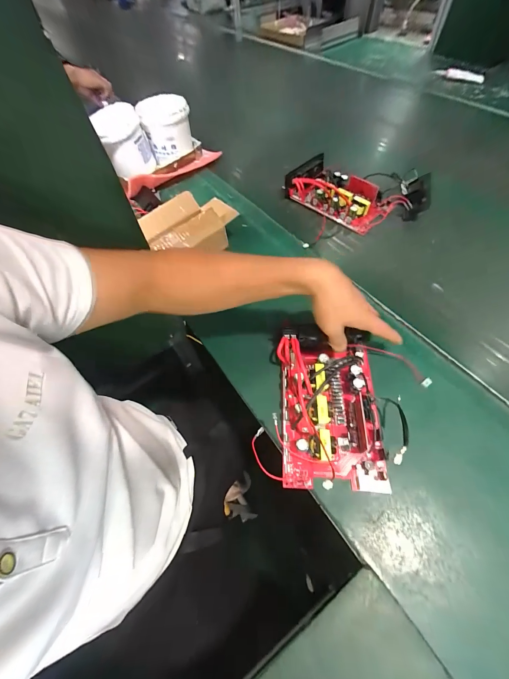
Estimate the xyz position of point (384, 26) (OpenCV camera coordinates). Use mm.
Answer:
(618, -1491, 1331)

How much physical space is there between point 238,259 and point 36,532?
31.0 centimetres

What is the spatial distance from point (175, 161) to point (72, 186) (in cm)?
46.2

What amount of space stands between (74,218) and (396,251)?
0.579 meters

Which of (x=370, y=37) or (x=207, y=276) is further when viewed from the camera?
(x=370, y=37)

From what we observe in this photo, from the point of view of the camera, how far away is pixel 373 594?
0.969 ft

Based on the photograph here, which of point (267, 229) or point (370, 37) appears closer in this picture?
point (267, 229)

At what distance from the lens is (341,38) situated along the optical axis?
48.06 inches

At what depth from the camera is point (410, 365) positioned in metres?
0.411

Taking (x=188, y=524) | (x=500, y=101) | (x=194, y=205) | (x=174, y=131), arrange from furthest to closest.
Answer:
(x=500, y=101)
(x=174, y=131)
(x=194, y=205)
(x=188, y=524)

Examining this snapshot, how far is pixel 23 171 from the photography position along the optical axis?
1.071ft

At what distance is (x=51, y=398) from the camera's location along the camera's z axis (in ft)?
0.713

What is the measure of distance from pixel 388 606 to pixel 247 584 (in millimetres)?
216

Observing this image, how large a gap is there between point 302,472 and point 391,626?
160 mm

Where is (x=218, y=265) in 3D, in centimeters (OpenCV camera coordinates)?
(-4.4, -9.0, 33.9)

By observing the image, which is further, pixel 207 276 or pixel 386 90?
pixel 386 90

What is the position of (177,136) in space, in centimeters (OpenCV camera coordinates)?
(-19.0, -50.2, 69.1)

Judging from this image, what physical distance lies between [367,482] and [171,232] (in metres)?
0.502

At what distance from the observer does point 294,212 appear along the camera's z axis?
67.5 cm

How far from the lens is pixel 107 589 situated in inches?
11.66

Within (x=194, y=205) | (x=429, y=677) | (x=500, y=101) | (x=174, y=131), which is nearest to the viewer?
(x=429, y=677)

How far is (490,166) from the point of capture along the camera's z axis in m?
0.813

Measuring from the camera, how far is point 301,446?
34.8 cm
